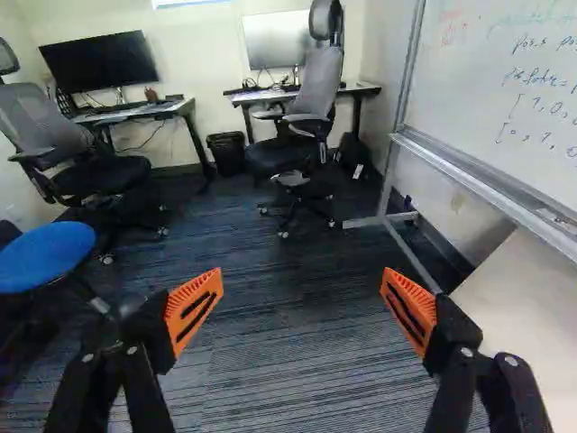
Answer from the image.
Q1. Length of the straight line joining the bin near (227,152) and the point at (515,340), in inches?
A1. 93.7 inches

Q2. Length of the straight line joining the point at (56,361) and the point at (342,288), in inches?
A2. 55.1 inches

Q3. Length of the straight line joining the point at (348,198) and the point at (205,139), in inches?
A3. 65.4 inches

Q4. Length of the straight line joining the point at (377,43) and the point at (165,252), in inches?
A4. 92.3 inches

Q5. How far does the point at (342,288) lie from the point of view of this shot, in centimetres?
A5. 117.0 centimetres

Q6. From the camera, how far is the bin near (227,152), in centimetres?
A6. 219.1 centimetres

